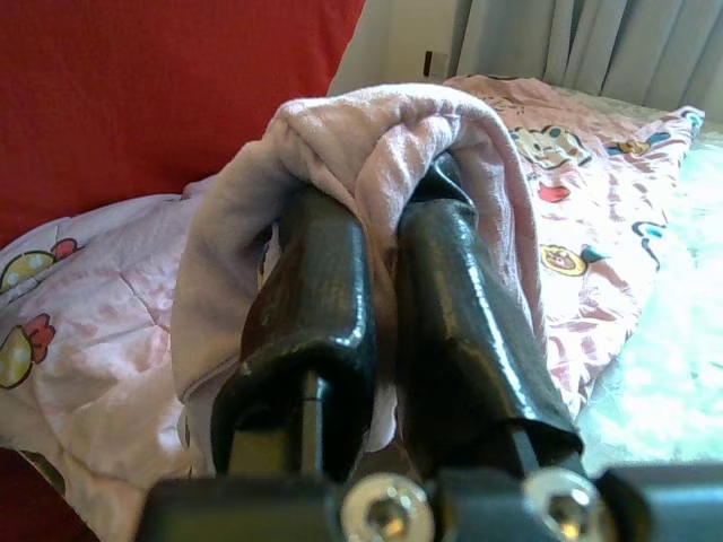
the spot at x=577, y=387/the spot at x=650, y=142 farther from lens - the spot at x=650, y=142
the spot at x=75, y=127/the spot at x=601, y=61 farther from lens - the spot at x=601, y=61
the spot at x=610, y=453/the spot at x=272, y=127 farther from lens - the spot at x=610, y=453
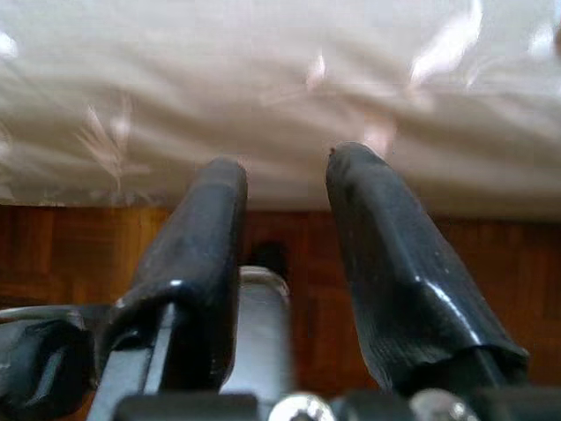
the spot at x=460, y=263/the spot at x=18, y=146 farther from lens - the spot at x=18, y=146
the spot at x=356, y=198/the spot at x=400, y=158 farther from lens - the spot at x=400, y=158
